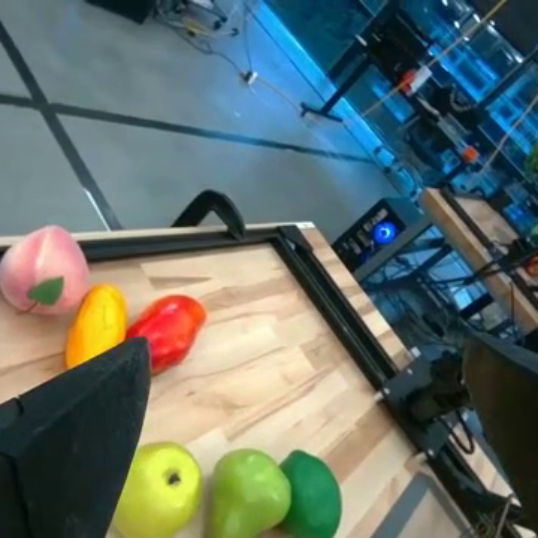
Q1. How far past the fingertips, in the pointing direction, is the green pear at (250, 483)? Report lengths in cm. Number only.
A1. 24.2

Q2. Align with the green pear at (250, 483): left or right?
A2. left

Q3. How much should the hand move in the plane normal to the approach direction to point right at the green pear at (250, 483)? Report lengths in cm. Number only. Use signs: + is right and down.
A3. (-2.3, 26.5)

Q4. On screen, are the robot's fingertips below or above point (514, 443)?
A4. above

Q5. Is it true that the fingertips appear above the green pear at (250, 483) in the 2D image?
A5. yes

